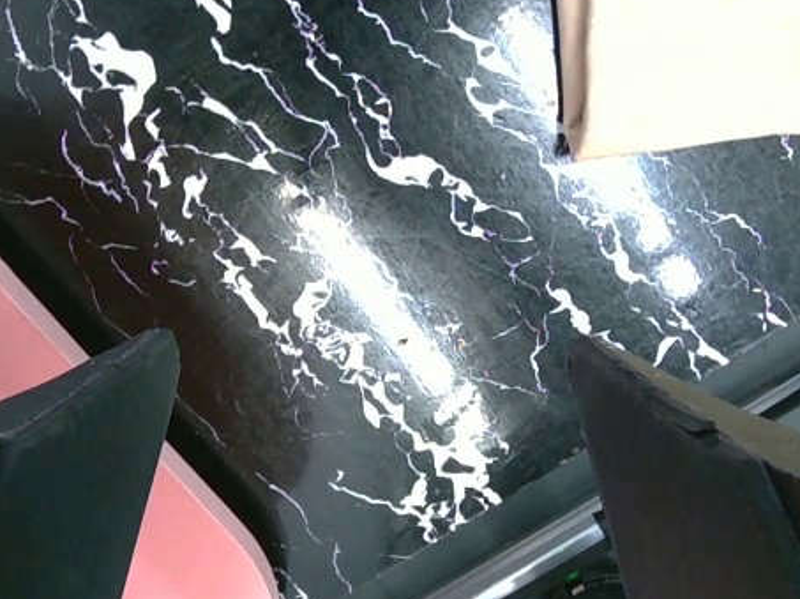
What's the approach distance from the fingertips to the tan cloth at 765,0? Measure in mm. Just the number.
200
Is the tan cloth at 765,0 to your left, gripper-wise?
No.
